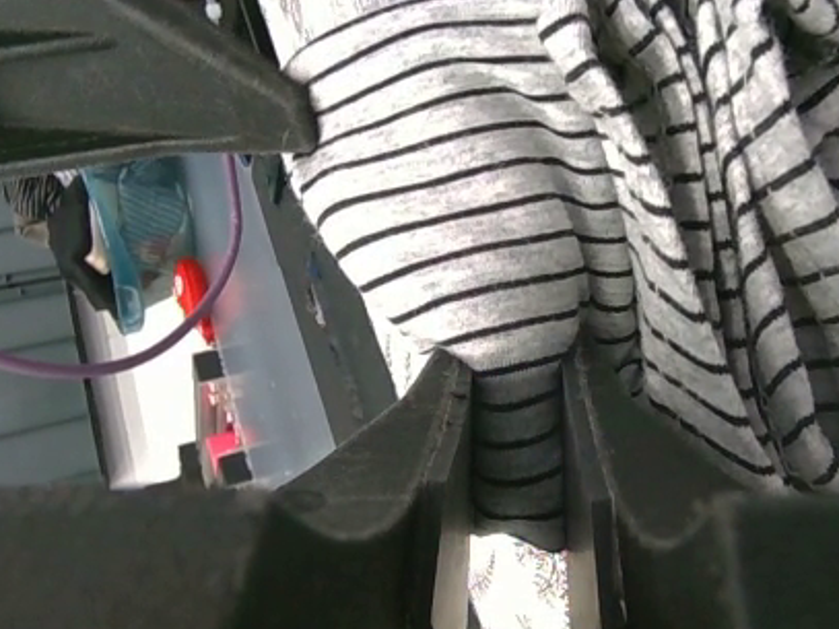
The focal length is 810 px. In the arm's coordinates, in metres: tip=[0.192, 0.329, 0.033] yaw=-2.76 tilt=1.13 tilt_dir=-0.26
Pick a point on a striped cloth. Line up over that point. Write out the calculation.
Striped cloth: at (652, 151)
Going straight down, the gripper lands at: (626, 323)
Error right in the image ≈ 0.034 m
Error up in the image ≈ 0.042 m
Image right, in the arm's axes = (cos(yaw), sin(yaw)) = (cos(-2.76), sin(-2.76)) = (-0.928, -0.372)
Image up, in the arm's axes = (-sin(yaw), cos(yaw)) = (0.372, -0.928)
Move = error right × image right + error up × image up = 0.034 × (-0.928, -0.372) + 0.042 × (0.372, -0.928) = (-0.016, -0.052) m
Target = tip + move = (0.192, 0.329) + (-0.016, -0.052) = (0.176, 0.277) m
Length of the move = √((-0.016)² + (-0.052)²) = 0.054 m
Lined up before moving (within 0.02 m)? 0.054 ≥ 0.02, so no
